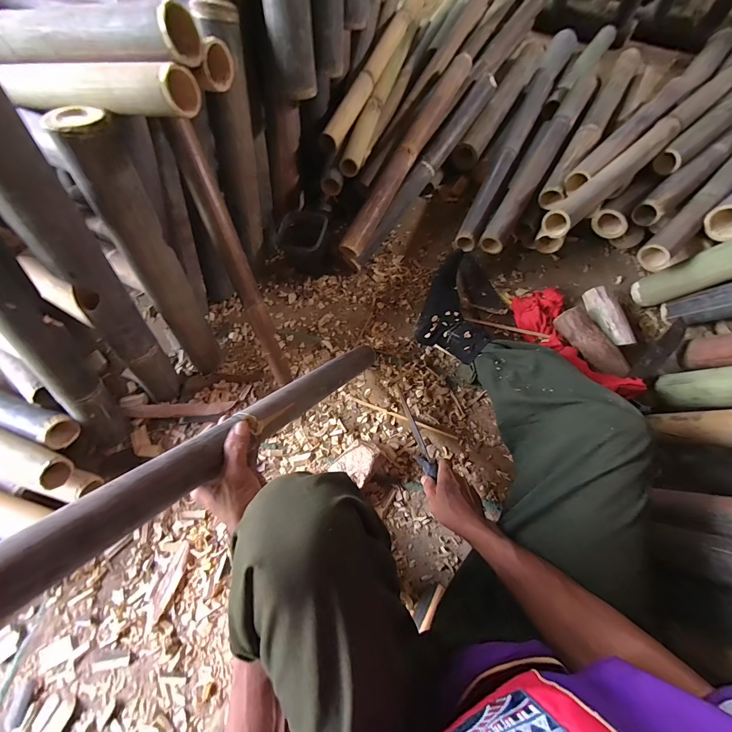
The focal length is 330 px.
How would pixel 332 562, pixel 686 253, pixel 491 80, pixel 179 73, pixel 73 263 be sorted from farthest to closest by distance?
pixel 491 80, pixel 686 253, pixel 73 263, pixel 179 73, pixel 332 562

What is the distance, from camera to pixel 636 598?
0.37 metres

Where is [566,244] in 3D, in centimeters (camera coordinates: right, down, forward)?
(52.4, -31.6, 86.9)

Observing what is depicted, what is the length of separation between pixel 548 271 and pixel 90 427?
3.607 ft

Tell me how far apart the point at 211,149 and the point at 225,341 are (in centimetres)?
40.9

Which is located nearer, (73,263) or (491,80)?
(73,263)

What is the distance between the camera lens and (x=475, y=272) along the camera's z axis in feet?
2.80

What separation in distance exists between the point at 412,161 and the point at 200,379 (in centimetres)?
76.1

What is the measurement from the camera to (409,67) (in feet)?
3.30

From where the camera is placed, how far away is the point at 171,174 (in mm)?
645

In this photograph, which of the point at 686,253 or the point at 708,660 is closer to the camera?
the point at 708,660

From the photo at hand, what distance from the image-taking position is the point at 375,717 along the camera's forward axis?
240 millimetres

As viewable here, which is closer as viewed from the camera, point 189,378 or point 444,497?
point 444,497

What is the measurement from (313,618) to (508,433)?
0.48 meters

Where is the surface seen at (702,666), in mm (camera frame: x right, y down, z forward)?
(477, 426, 471)

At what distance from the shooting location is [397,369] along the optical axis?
2.518 feet

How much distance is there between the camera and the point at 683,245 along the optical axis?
27.92 inches

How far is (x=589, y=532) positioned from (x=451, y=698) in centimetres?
24.0

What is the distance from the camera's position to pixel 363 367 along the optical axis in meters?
0.71

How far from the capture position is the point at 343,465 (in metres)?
0.65

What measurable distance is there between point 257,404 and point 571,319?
66.9 cm

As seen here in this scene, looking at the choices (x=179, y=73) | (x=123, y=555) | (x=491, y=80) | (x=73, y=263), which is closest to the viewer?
(x=179, y=73)

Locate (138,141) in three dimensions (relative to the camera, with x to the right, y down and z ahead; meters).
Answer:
(-0.362, -0.357, 0.529)
